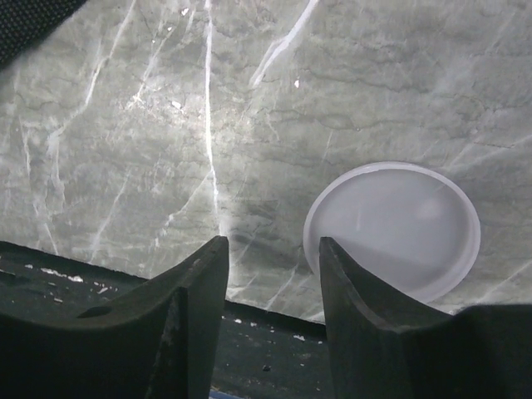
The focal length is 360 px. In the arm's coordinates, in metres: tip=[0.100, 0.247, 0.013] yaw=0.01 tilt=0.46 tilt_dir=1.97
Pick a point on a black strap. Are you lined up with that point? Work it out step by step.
Black strap: pixel (16, 22)
Where the gripper would land: (275, 234)
Gap right in the picture ≈ -0.095 m
Gap up in the picture ≈ 0.083 m
Picture right, in the arm's axes = (cos(yaw), sin(yaw)) = (cos(0.01), sin(0.01)) = (1.000, 0.010)
Picture up, in the arm's axes = (-sin(yaw), cos(yaw)) = (-0.010, 1.000)
Move = gap right * picture right + gap up * picture up = -0.095 * (1.000, 0.010) + 0.083 * (-0.010, 1.000) = (-0.096, 0.082) m
Goal = tip + move = (0.100, 0.247) + (-0.096, 0.082) = (0.004, 0.329) m
Length of the move = sqrt((-0.096)^2 + 0.082^2) = 0.126 m
Lined up (within 0.02 m)? 0.126 >= 0.02, so no
